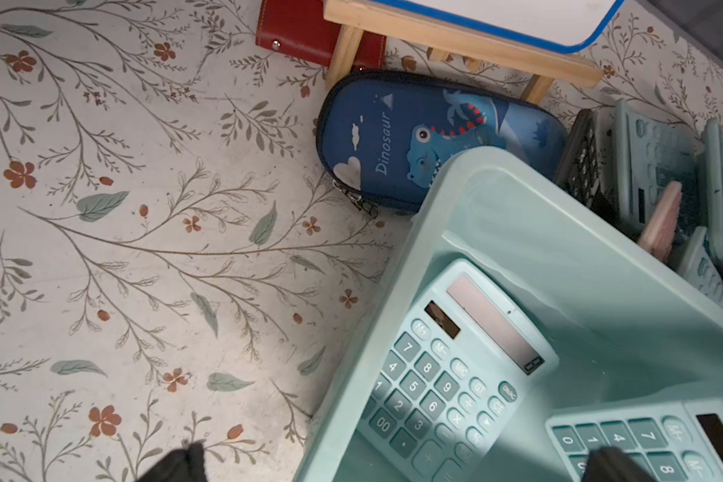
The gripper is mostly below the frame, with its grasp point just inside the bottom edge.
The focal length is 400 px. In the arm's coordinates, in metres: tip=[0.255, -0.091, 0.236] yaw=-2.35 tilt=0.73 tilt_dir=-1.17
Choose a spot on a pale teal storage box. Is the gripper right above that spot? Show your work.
Pale teal storage box: at (578, 301)
Spot straight below the gripper: (327, 405)
Error right in the image: about 0.196 m
Error up in the image: about 0.045 m
Image right, in the arm's axes = (cos(yaw), sin(yaw)) = (cos(-2.35), sin(-2.35)) = (-0.703, -0.711)
Image up, in the arm's axes = (-sin(yaw), cos(yaw)) = (0.711, -0.703)
Move = error right * image right + error up * image up = 0.196 * (-0.703, -0.711) + 0.045 * (0.711, -0.703) = (-0.106, -0.171) m
New position = tip + move = (0.255, -0.091) + (-0.106, -0.171) = (0.149, -0.262) m
Distance to move = sqrt((-0.106)^2 + (-0.171)^2) = 0.201 m
Lined up (within 0.02 m)? 0.201 >= 0.02, so no
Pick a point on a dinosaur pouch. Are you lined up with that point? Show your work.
Dinosaur pouch: at (398, 121)
Spot straight below the gripper: (327, 405)
Error right in the image: about 0.071 m
Error up in the image: about 0.180 m
Image right, in the arm's axes = (cos(yaw), sin(yaw)) = (cos(-2.35), sin(-2.35)) = (-0.703, -0.711)
Image up, in the arm's axes = (-sin(yaw), cos(yaw)) = (0.711, -0.703)
Move = error right * image right + error up * image up = 0.071 * (-0.703, -0.711) + 0.180 * (0.711, -0.703) = (0.078, -0.177) m
New position = tip + move = (0.255, -0.091) + (0.078, -0.177) = (0.333, -0.268) m
Distance to move = sqrt(0.078^2 + (-0.177)^2) = 0.193 m
Lined up (within 0.02 m)? 0.193 >= 0.02, so no
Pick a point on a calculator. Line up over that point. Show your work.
Calculator: at (470, 354)
Spot straight below the gripper: (327, 405)
Error right in the image: about 0.130 m
Error up in the image: about 0.009 m
Image right, in the arm's axes = (cos(yaw), sin(yaw)) = (cos(-2.35), sin(-2.35)) = (-0.703, -0.711)
Image up, in the arm's axes = (-sin(yaw), cos(yaw)) = (0.711, -0.703)
Move = error right * image right + error up * image up = 0.130 * (-0.703, -0.711) + 0.009 * (0.711, -0.703) = (-0.085, -0.099) m
New position = tip + move = (0.255, -0.091) + (-0.085, -0.099) = (0.170, -0.190) m
Distance to move = sqrt((-0.085)^2 + (-0.099)^2) = 0.130 m
Lined up before moving (within 0.02 m)? 0.130 >= 0.02, so no
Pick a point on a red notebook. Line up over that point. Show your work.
Red notebook: at (295, 32)
Spot straight below the gripper: (327, 405)
Error right in the image: about -0.011 m
Error up in the image: about 0.249 m
Image right, in the arm's axes = (cos(yaw), sin(yaw)) = (cos(-2.35), sin(-2.35)) = (-0.703, -0.711)
Image up, in the arm's axes = (-sin(yaw), cos(yaw)) = (0.711, -0.703)
Move = error right * image right + error up * image up = -0.011 * (-0.703, -0.711) + 0.249 * (0.711, -0.703) = (0.185, -0.167) m
New position = tip + move = (0.255, -0.091) + (0.185, -0.167) = (0.440, -0.258) m
Distance to move = sqrt(0.185^2 + (-0.167)^2) = 0.249 m
Lined up before moving (within 0.02 m)? 0.249 >= 0.02, so no
